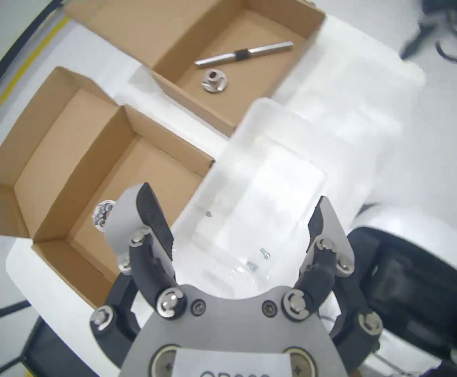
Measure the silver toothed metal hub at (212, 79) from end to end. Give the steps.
Physical span: about 5.3 cm
Opposite edges: (204, 76), (226, 85)
Span in the image = sqrt((226 - 204)^2 + (85 - 76)^2) = 24 px
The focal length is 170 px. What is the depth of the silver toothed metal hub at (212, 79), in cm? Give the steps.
Distance from the camera = focal length * physical span / span in the image = 170 * 5.3 / 24 = 37.5 cm
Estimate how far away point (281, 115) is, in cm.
30.4
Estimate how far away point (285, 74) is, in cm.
34.3
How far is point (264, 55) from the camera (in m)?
0.375
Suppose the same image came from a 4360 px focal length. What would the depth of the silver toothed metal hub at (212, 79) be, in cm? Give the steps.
Distance from the camera = focal length * physical span / span in the image = 4360 * 5.3 / 24 = 962.8 cm
